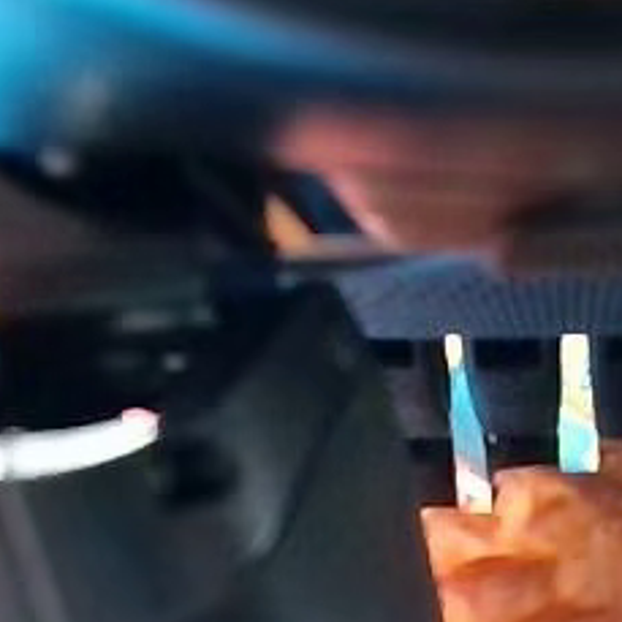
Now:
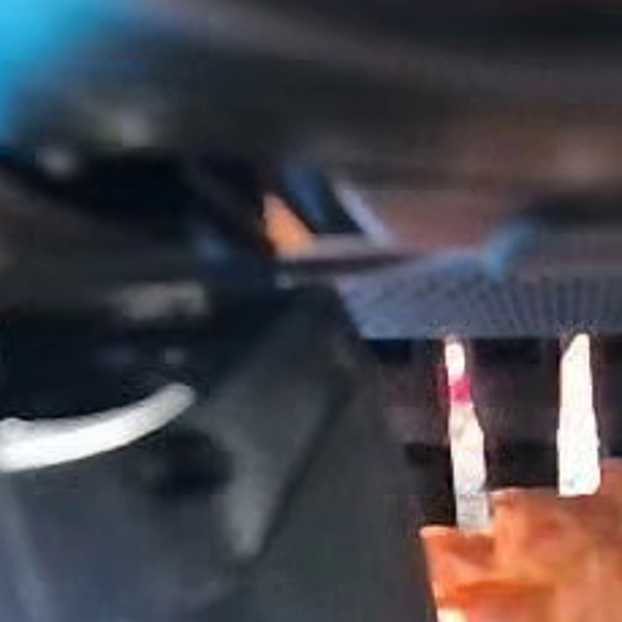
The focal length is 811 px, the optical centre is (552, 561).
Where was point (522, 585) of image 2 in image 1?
moved
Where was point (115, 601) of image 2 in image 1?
on the gripper
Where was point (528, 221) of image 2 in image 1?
on the gripper
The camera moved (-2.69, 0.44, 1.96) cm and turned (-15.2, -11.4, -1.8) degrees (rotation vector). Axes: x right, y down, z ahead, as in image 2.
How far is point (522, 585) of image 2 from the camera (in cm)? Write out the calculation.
Match in image 1: it moved, so can't triangulate
Estimated depth ~ 10.4 cm
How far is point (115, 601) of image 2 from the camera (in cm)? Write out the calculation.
Match in image 1: it moves with the camera, so can't triangulate
Estimated depth ~ 4.7 cm
